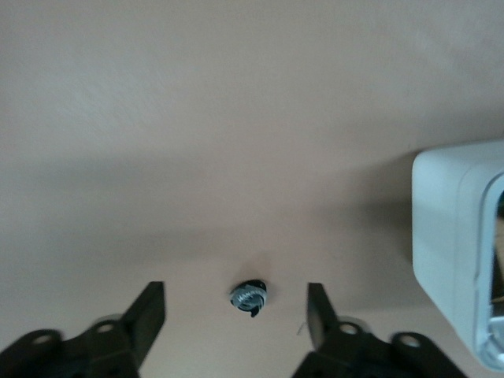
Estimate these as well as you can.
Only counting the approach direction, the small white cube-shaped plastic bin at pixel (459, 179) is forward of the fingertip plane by 64 millimeters.
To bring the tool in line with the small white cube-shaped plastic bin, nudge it right.
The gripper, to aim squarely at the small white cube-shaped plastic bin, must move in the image up.
